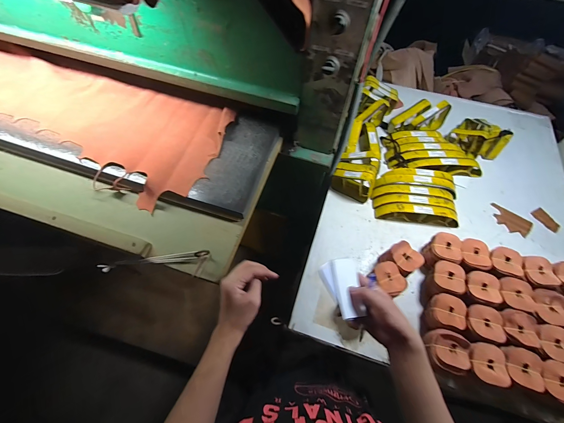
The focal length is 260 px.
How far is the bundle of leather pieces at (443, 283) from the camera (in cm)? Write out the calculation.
Endpoints: (421, 284), (466, 284)
Physical size ≈ 11.0 cm
Size in the image = 466 - 421 = 45 px
Depth = focal length * physical size / size in the image = 260 * 11.0 / 45 = 63.6 cm
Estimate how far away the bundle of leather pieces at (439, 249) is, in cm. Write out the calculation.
Endpoints: (421, 250), (461, 251)
Physical size ≈ 10.3 cm
Size in the image = sqrt((461 - 421)^2 + (251 - 250)^2) = 40 px
Depth = focal length * physical size / size in the image = 260 * 10.3 / 40 = 67.0 cm
